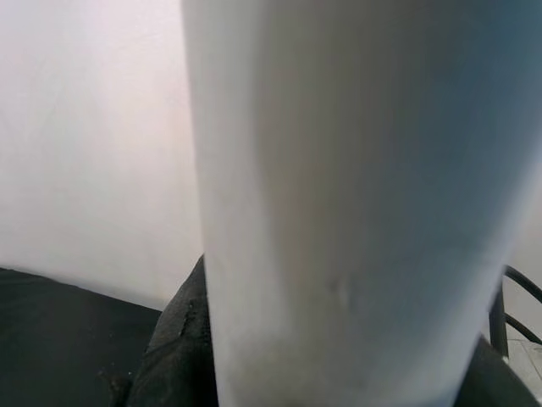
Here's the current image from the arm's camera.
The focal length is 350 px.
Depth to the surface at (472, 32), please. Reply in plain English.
Somewhere near 6.0cm.

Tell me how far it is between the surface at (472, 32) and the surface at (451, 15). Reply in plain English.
Estimated: 0.5cm.

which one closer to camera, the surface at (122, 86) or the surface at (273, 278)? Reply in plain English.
The surface at (273, 278) is in front.

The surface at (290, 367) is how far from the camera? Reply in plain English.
Maybe 5.6cm.

